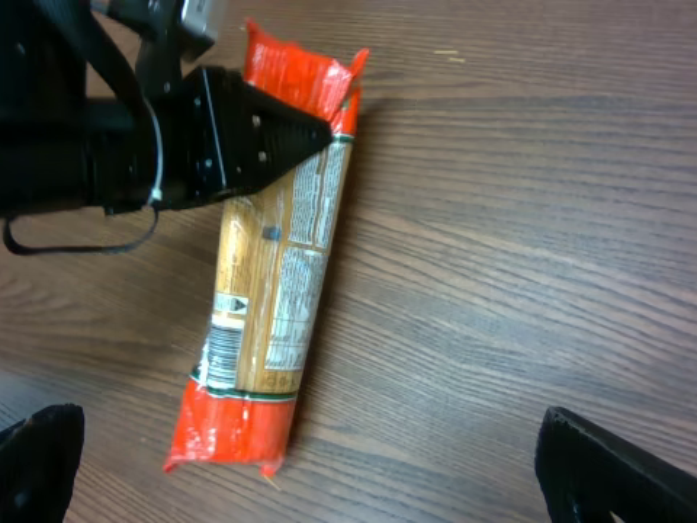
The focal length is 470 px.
Can you measure the spot at (121,359) to the spot at (311,138)?
(A) 50.2 cm
(B) 91.0 cm
(C) 27.7 cm
(D) 165.0 cm
Answer: (C) 27.7 cm
Depth reading at the spot at (116,359)?
(A) 87.8 cm
(B) 41.9 cm
Answer: (B) 41.9 cm
closest to cam between the spot at (121,359) and the spot at (511,456)?
(A) the spot at (511,456)
(B) the spot at (121,359)
Answer: (A) the spot at (511,456)
Check which of the spot at (567,346) and the spot at (357,275) is farther from the camera.
(A) the spot at (567,346)
(B) the spot at (357,275)
Answer: (B) the spot at (357,275)
How far away from the viewer does the spot at (553,71) sit?
(A) 76.8 cm
(B) 25.2 cm
(C) 53.0 cm
(D) 36.6 cm
Answer: (D) 36.6 cm
What distance separates the spot at (311,138) from the camera?
(A) 30.2 cm
(B) 47.0 cm
(C) 19.5 cm
Answer: (A) 30.2 cm
